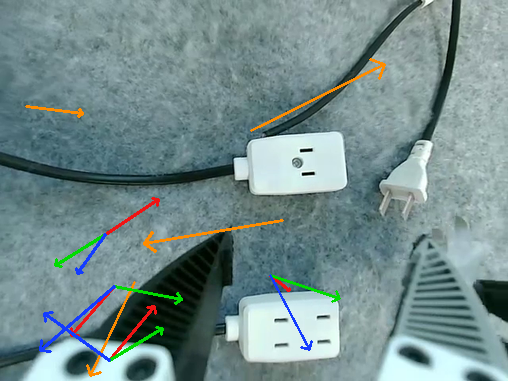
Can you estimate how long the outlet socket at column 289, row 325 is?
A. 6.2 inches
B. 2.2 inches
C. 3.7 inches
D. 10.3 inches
B
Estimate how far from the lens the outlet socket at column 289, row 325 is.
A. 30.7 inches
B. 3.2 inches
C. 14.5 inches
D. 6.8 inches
D
